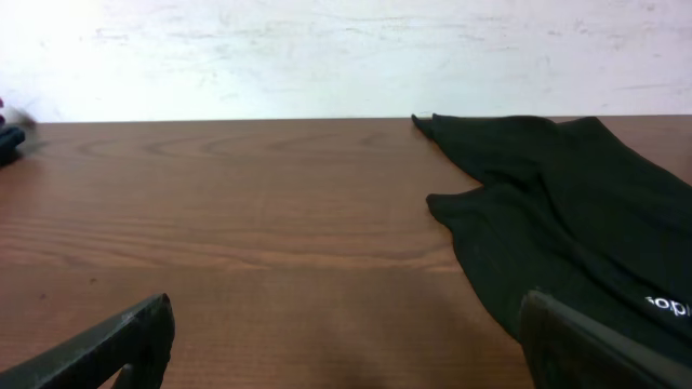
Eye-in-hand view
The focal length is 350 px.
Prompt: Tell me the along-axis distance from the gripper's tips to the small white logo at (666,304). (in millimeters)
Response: 139mm

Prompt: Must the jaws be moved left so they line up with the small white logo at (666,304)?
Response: No

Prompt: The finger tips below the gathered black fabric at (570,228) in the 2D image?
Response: Yes

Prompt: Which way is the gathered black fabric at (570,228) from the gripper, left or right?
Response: Right

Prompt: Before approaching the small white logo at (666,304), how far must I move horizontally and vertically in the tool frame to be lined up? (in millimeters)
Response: Right: 249mm; down: 119mm

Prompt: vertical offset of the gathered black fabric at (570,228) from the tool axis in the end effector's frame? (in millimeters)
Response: Down: 101mm

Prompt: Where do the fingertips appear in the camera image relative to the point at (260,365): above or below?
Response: Above

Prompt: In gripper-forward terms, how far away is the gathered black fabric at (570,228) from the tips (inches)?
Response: 8.8in

